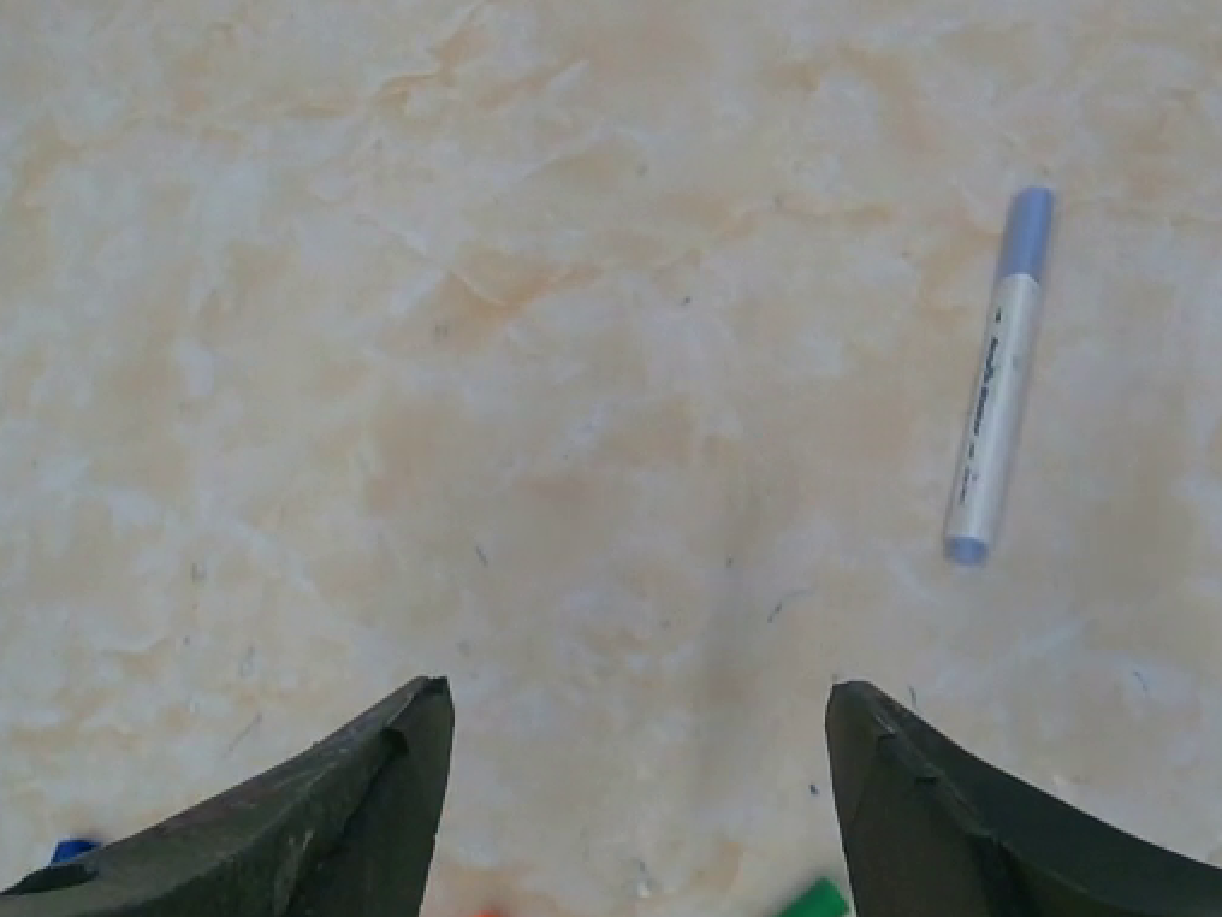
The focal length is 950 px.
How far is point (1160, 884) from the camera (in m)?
0.064
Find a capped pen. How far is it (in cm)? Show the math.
Location: (992, 374)
Edges: (963, 565), (1039, 187)
Size in pixels = √((1039 − 963)² + (565 − 187)²) = 386 px
True size ≈ 12.4 cm
Distance from the camera = focal length × true size / size in pixels = 950 × 12.4 / 386 = 30.5 cm
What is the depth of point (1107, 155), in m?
0.307
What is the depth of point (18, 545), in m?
0.346
